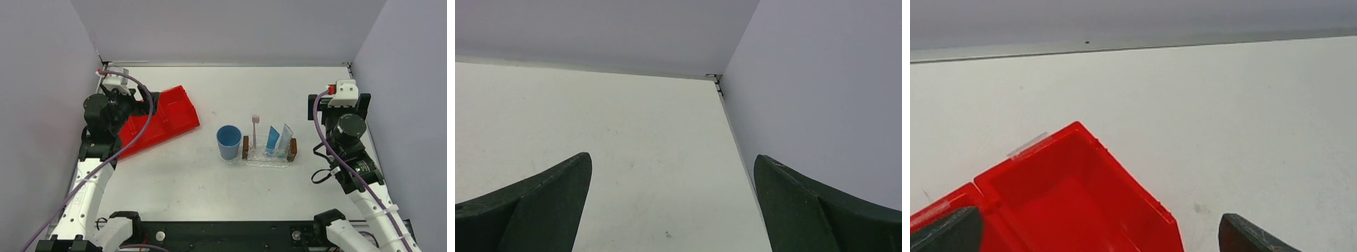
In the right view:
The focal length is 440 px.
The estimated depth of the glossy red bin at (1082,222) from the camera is 18.2 inches.
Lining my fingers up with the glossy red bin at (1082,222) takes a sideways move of 1.2 inches to the left.
